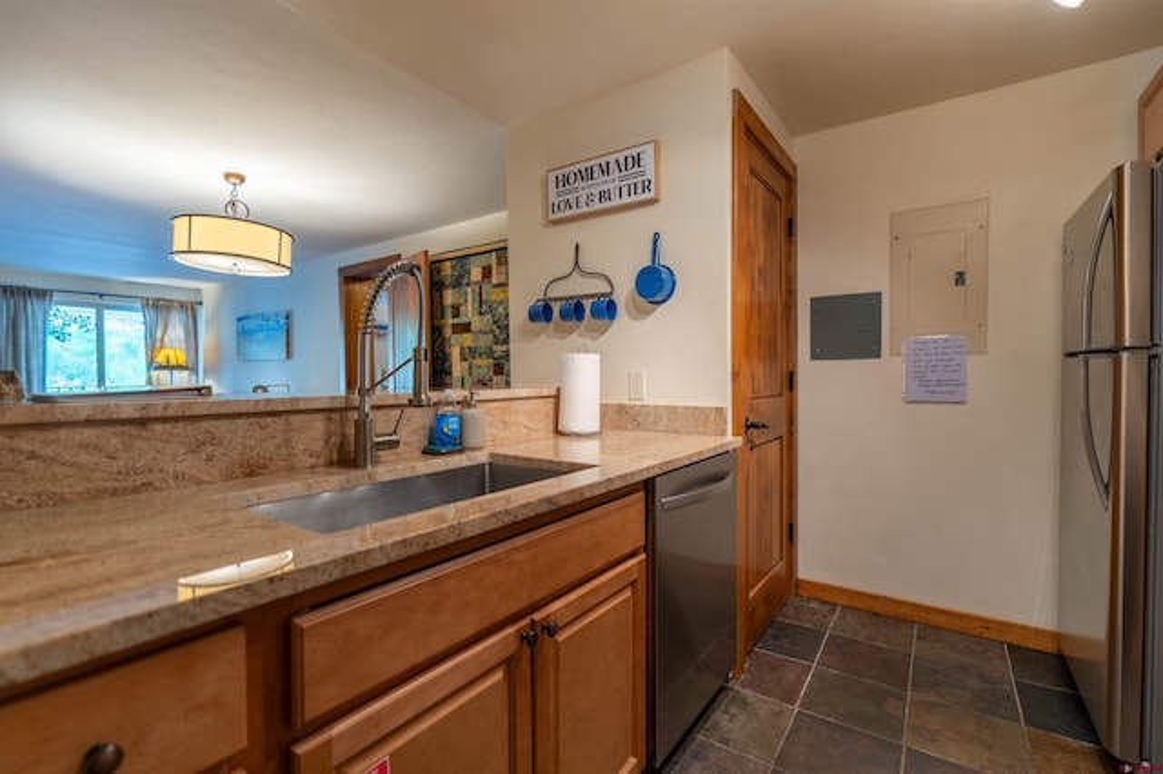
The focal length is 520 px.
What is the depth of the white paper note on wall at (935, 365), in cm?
221.7
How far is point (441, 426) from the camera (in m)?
1.540
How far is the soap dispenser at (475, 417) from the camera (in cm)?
160.9
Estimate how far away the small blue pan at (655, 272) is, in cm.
192.3
